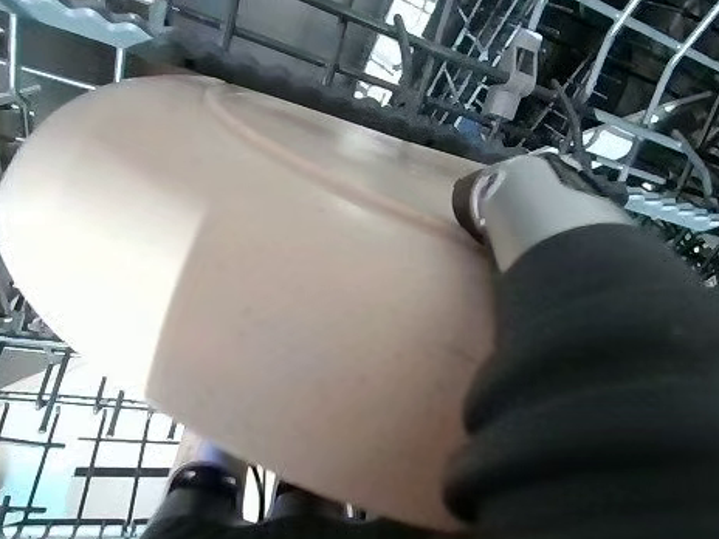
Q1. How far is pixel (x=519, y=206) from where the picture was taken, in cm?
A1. ~7.9 cm

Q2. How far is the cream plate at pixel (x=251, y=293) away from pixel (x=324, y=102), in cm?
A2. ~10.3 cm

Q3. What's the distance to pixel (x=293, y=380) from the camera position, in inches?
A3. ~3.3 in

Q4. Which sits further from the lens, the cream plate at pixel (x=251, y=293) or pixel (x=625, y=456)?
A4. The cream plate at pixel (x=251, y=293)

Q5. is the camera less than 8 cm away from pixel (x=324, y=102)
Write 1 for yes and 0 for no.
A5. 0

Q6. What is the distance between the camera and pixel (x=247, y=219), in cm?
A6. ~8.9 cm

